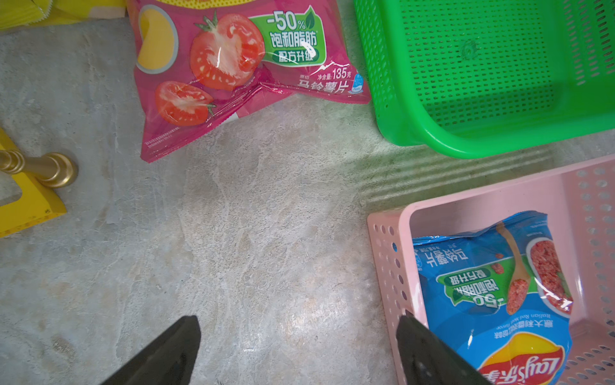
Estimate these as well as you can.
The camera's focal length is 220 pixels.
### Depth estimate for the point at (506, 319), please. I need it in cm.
18.6cm.

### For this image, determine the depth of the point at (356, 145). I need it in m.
0.259m.

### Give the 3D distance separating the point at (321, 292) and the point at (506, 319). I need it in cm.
16.6cm.

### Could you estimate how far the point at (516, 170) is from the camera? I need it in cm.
30.2cm.

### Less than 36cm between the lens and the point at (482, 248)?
Yep.

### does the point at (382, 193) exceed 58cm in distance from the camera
Nope.

